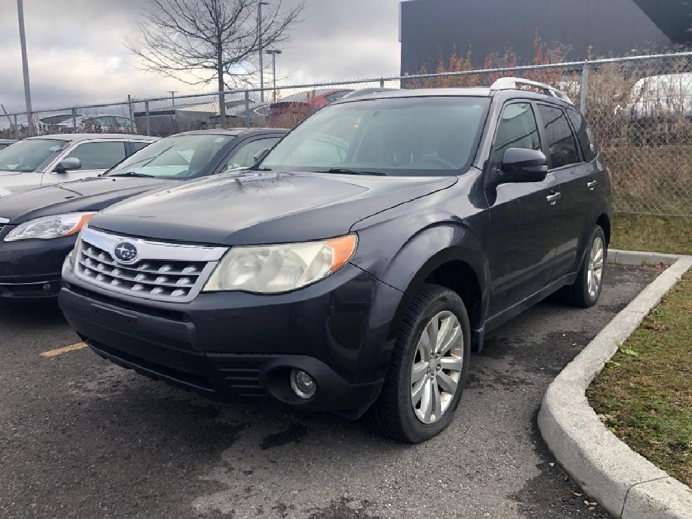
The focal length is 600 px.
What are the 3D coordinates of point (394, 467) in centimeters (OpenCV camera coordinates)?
(22, 94, 271)

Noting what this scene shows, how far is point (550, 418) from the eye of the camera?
9.49 feet

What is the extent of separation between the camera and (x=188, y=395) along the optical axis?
11.3 feet

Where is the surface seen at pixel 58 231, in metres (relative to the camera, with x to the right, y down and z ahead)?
(-2.15, -0.21, 4.45)

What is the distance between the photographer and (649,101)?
793cm

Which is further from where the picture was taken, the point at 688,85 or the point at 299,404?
the point at 688,85

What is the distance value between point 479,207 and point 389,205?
68 centimetres

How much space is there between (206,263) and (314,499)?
1072 mm

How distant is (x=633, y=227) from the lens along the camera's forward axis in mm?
7926

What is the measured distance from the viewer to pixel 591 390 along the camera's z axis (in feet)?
10.5

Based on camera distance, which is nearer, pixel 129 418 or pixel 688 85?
pixel 129 418

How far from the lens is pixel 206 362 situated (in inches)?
95.9

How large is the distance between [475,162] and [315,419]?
1663 mm

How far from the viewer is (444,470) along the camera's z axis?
8.84ft

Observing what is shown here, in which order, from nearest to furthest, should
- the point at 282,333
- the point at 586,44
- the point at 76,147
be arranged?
the point at 282,333, the point at 76,147, the point at 586,44

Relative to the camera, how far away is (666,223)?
7.76m

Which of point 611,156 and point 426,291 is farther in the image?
point 611,156

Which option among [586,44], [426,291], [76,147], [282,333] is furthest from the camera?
[586,44]

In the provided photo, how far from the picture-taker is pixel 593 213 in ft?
15.6

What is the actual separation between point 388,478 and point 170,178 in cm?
390

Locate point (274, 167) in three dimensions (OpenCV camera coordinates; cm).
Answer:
(-48, -62, 400)

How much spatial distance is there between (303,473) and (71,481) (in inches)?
39.4

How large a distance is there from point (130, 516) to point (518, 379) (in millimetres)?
2383
